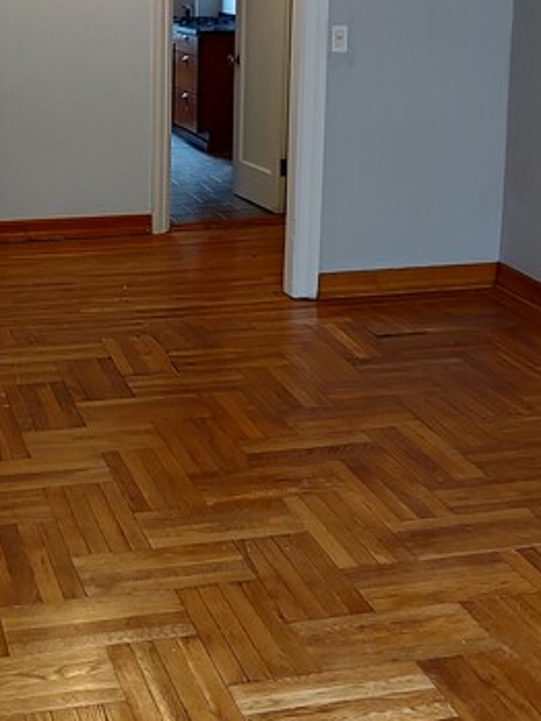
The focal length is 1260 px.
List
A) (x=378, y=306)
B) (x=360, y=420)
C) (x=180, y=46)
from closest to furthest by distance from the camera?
(x=360, y=420), (x=378, y=306), (x=180, y=46)

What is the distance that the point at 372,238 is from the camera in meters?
5.24

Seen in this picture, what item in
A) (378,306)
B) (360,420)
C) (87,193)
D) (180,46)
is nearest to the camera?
(360,420)

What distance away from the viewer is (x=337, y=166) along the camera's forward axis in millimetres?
5079

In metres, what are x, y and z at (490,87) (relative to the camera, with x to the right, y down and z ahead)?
(0.90, -1.12, 5.20)

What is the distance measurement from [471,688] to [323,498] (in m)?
0.88

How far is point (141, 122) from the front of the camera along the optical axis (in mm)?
6227

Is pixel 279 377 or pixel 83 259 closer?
pixel 279 377

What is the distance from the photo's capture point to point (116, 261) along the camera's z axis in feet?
19.1

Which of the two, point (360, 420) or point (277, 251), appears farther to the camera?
point (277, 251)

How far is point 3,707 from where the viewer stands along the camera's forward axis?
2.49 metres

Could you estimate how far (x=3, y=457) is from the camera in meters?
3.60

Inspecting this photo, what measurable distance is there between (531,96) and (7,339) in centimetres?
228

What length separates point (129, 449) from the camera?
3.70 metres

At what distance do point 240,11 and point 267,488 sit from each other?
4169 mm

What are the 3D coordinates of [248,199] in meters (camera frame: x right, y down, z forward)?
(-0.12, -0.92, 7.17)

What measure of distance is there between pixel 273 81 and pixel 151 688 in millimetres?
4632

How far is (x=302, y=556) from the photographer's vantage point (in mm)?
3129

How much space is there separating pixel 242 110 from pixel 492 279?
2268mm

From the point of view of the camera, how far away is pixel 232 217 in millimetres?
6756

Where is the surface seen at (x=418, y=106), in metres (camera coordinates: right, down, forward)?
(0.60, -1.03, 5.13)

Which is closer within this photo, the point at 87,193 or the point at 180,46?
the point at 87,193

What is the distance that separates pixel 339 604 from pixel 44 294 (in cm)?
269
